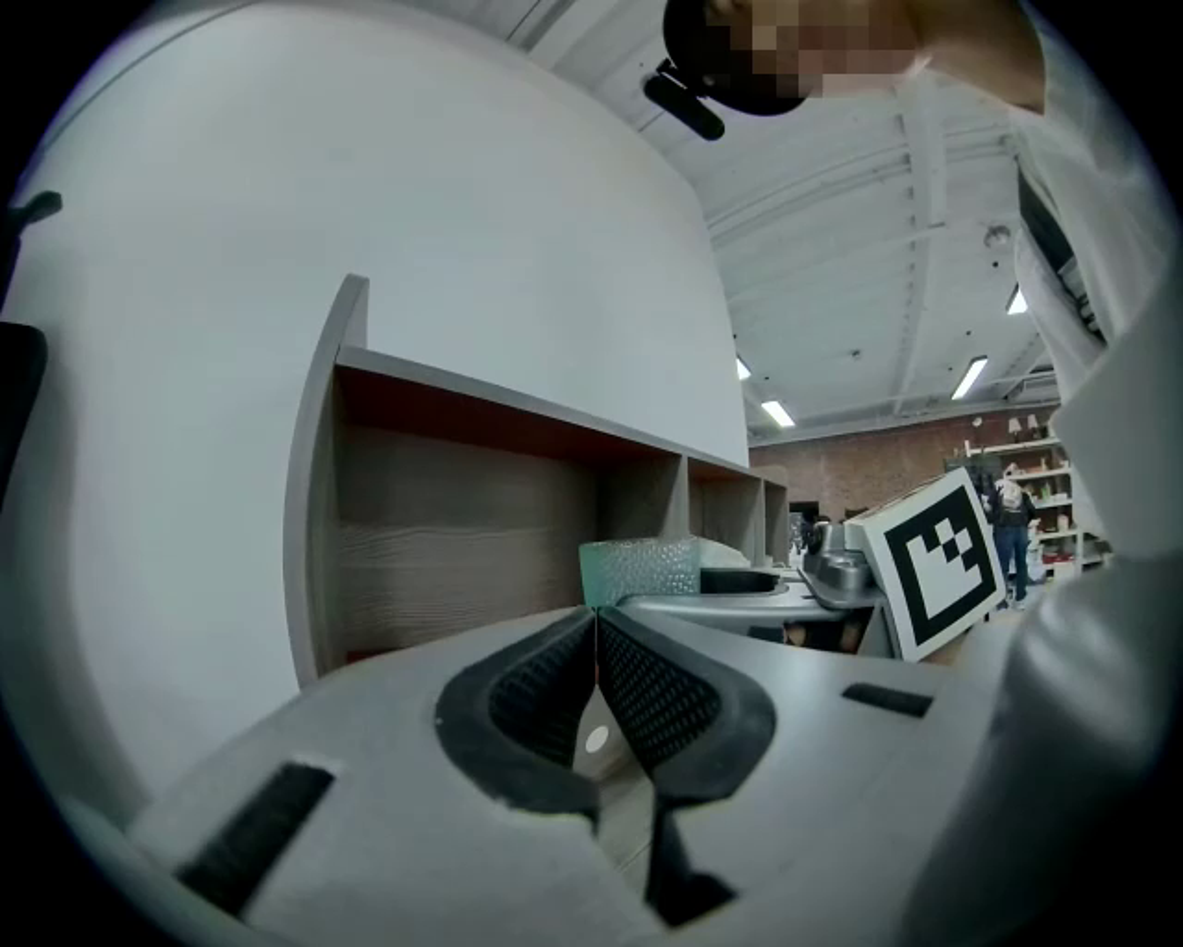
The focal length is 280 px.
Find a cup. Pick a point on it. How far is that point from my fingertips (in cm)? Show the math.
Where the fingertips would meet: at (612, 600), depth ≈ 11.0 cm
Cup: at (642, 568), depth ≈ 15.8 cm
Ahead = object depth - fingertip depth = 15.8 - 11.0 = 4.8 cm
Right of the fingertips ≈ 2.1 cm
Down from the fingertips ≈ 0.4 cm
Total distance = √(ahead² + right² + down²) = √(4.8² + 2.1² + 0.4²) = 5.3 cm
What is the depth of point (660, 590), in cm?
15.4
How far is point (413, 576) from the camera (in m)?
0.224
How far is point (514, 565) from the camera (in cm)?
29.5
